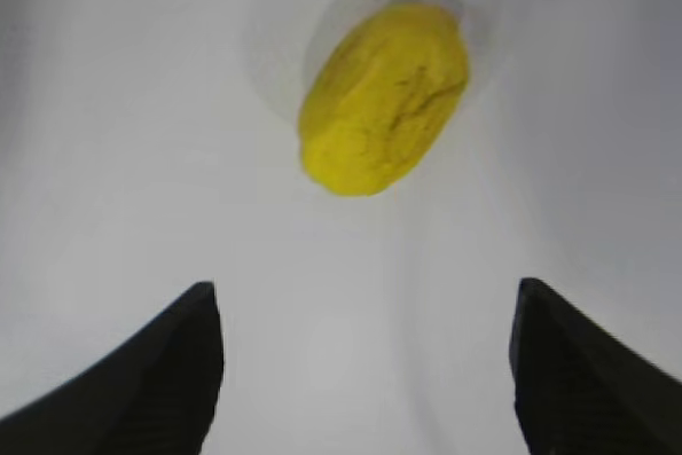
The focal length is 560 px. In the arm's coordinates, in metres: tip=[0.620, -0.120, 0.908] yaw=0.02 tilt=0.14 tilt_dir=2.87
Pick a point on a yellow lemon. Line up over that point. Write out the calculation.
Yellow lemon: at (383, 96)
Going straight down, the gripper lands at: (391, 180)
Gap right in the picture ≈ -0.003 m
Gap up in the picture ≈ 0.031 m
Picture right, in the arm's axes = (cos(yaw), sin(yaw)) = (cos(0.02), sin(0.02)) = (1.000, 0.020)
Picture up, in the arm's axes = (-sin(yaw), cos(yaw)) = (-0.020, 1.000)
Move = gap right × picture right + gap up × picture up = -0.003 × (1.000, 0.020) + 0.031 × (-0.020, 1.000) = (-0.004, 0.031) m
New position = tip + move = (0.620, -0.120) + (-0.004, 0.031) = (0.616, -0.089) m
Length of the move = √((-0.004)² + 0.031²) = 0.031 m
Lined up before moving (within 0.02 m)? 0.031 ≥ 0.02, so no
